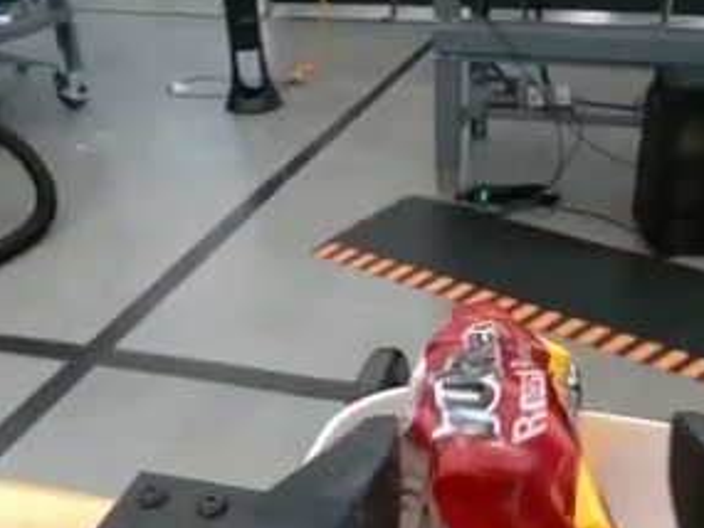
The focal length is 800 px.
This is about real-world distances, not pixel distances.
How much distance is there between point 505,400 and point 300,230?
233.3cm

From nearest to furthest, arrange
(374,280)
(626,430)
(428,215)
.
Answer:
(626,430) < (374,280) < (428,215)

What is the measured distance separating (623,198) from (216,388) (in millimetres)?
1399

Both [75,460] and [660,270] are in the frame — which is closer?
[75,460]

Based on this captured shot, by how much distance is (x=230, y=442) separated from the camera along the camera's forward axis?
1599 mm

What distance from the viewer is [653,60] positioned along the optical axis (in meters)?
2.12

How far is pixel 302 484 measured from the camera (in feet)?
0.27

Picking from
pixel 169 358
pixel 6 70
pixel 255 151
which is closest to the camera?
pixel 169 358

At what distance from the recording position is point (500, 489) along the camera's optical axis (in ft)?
0.30

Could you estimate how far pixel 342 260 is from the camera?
2248 mm

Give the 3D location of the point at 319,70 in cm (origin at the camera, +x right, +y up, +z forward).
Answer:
(-13.7, 91.9, 394.1)

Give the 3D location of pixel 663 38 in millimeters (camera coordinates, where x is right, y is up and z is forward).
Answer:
(842, 612, 2109)

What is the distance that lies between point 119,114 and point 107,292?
1516 mm

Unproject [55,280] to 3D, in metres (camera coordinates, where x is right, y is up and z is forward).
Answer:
(-0.779, -0.048, 2.253)

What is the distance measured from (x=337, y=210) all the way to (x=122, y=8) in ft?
10.87

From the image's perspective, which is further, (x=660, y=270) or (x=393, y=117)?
(x=393, y=117)

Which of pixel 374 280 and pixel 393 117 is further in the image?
pixel 393 117

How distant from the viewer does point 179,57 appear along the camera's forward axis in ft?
13.85

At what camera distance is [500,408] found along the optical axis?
10.1 centimetres

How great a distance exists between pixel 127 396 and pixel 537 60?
4.800ft

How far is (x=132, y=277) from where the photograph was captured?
7.350ft

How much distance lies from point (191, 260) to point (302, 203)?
45.6 cm

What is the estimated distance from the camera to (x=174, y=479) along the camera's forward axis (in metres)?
0.26
